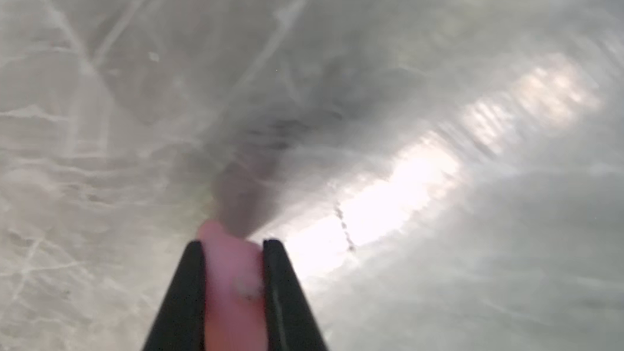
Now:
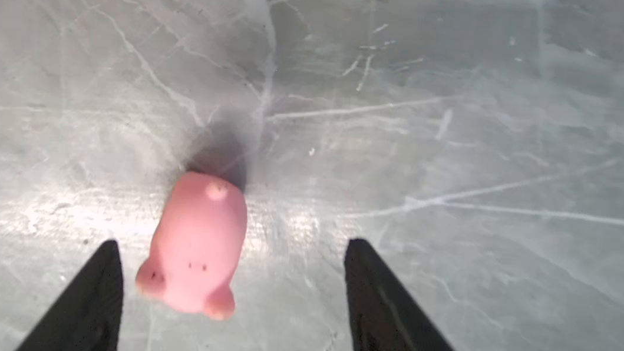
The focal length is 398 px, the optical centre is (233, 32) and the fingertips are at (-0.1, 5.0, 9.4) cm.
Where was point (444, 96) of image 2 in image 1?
out of view
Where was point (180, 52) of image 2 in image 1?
out of view
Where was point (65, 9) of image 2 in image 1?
out of view
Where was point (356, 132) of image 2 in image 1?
[173, 0]
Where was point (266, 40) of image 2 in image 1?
out of view
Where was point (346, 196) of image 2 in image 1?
[220, 69]
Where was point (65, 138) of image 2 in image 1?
out of view
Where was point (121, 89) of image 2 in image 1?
out of view
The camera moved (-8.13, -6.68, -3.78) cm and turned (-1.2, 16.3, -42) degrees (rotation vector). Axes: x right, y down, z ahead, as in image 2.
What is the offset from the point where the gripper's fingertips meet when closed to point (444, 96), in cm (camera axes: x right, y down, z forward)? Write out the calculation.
In image 1: out of view, so can't triangulate
Estimated depth ≈ 14.4 cm
Right of the camera = (x - centre x) * depth / focal length = (444 - 233) * 14.4 / 398 = 7.6 cm
Down from the camera = (y - centre y) * depth / focal length = (96 - 32) * 14.4 / 398 = 2.3 cm
Offset = (right, down, depth) - fingertips = (7.6, 2.3, 14.4) - (-0.1, 5.0, 9.4) = (7.7, -2.7, 5.0) cm
Would the fingertips close on that exact spot? no
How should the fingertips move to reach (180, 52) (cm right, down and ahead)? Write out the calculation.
In image 1: out of view, so can't triangulate
Estimated depth ≈ 14.5 cm
Right of the camera = (x - centre x) * depth / focal length = (180 - 233) * 14.5 / 398 = -1.9 cm
Down from the camera = (y - centre y) * depth / focal length = (52 - 32) * 14.5 / 398 = 0.7 cm
Offset = (right, down, depth) - fingertips = (-1.9, 0.7, 14.5) - (-0.1, 5.0, 9.4) = (-1.8, -4.3, 5.1) cm
Would the fingertips close on that exact spot? no
